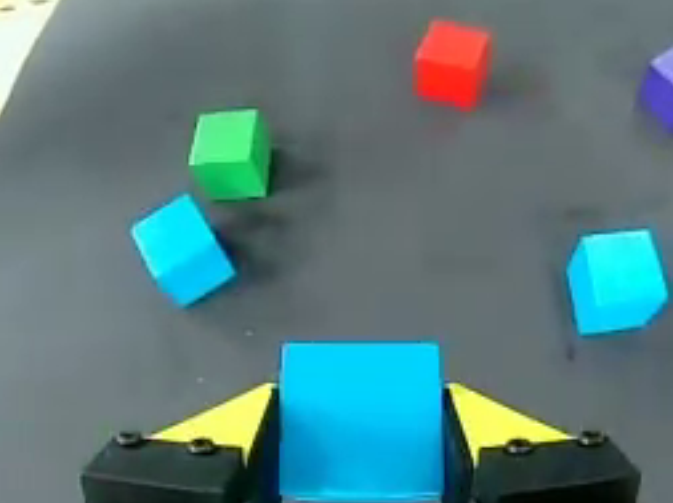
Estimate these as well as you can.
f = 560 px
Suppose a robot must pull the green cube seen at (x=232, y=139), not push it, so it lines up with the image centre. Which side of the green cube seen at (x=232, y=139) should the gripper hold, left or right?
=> right
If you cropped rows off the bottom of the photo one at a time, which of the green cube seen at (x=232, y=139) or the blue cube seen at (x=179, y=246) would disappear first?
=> the blue cube
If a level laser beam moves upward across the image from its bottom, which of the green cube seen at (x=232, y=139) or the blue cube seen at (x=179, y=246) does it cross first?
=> the blue cube
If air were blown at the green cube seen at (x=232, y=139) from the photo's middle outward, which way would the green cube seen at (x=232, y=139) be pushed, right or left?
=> left
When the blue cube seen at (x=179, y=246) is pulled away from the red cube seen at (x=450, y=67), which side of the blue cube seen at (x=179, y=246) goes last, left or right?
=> right
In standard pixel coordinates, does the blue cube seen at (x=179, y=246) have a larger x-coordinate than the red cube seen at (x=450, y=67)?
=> no
